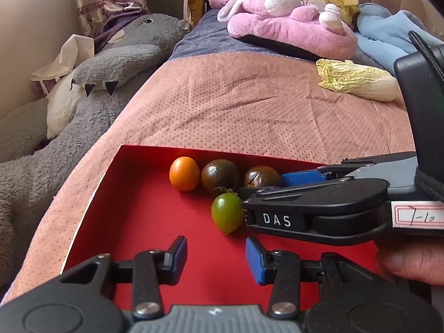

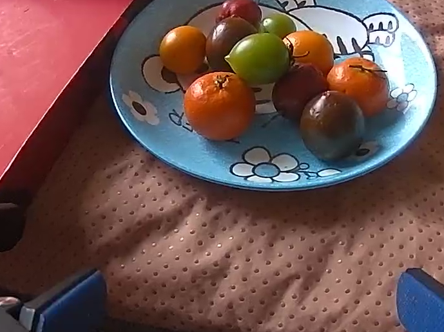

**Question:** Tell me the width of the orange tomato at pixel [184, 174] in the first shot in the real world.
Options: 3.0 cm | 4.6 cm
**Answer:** 3.0 cm

